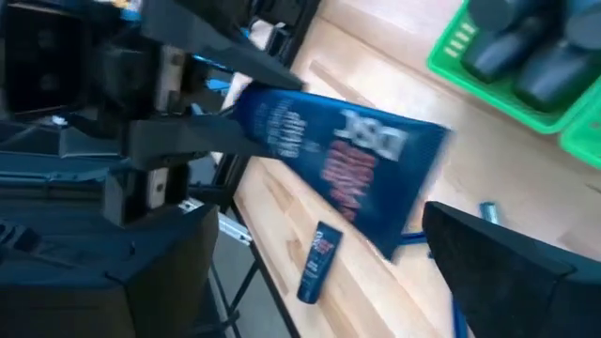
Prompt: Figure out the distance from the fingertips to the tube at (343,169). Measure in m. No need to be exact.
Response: Around 0.02 meters, I'd say.

